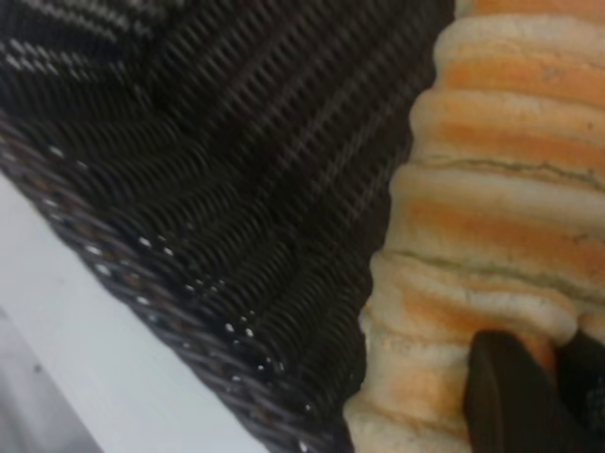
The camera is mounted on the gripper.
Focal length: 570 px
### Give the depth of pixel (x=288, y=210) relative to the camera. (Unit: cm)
The camera is 27.6 centimeters from pixel (x=288, y=210).

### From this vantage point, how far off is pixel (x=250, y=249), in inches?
I'd estimate 9.7 inches.

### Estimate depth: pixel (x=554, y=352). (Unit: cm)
11.3 centimeters, roughly.

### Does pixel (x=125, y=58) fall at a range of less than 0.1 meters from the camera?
No.

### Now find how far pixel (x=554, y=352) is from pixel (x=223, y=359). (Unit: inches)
4.2 inches or so.

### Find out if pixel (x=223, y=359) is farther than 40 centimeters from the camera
No.

